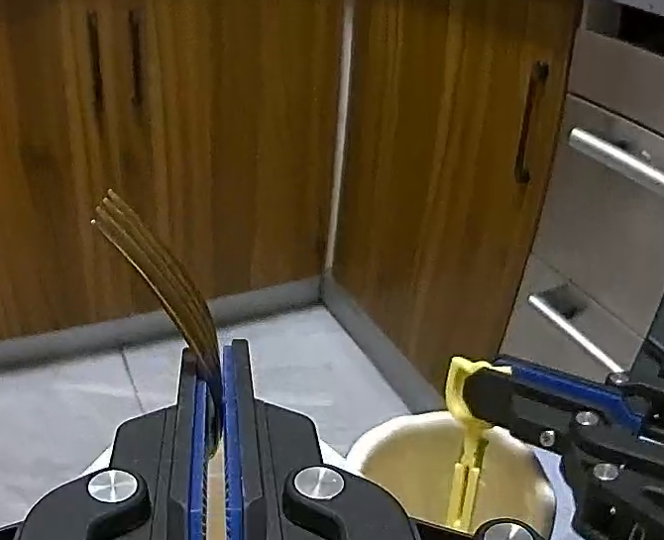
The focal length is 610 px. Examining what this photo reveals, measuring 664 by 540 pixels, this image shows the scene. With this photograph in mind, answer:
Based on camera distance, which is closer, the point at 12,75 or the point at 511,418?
the point at 511,418

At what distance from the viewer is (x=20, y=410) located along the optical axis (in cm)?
97.7

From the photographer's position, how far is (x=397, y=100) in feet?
3.070

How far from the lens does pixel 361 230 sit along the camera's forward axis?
44.42 inches

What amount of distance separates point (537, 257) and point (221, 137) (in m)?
0.550

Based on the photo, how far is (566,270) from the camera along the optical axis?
709mm

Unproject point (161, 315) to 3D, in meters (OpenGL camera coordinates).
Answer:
(-0.324, -0.090, -1.135)

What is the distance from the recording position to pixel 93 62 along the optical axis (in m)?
0.821

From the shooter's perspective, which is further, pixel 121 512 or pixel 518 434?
pixel 518 434

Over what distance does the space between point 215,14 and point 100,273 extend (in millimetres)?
488

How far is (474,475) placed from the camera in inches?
8.80

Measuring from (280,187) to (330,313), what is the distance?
0.338 metres

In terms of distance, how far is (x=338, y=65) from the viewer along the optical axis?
103.5cm

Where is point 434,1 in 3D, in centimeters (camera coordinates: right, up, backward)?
(15.6, 37.1, -79.6)

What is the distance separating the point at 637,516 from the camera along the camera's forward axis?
0.412 ft

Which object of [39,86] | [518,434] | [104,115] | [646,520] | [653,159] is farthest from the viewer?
[104,115]

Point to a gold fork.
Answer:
(154, 270)

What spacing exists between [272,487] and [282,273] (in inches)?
45.06
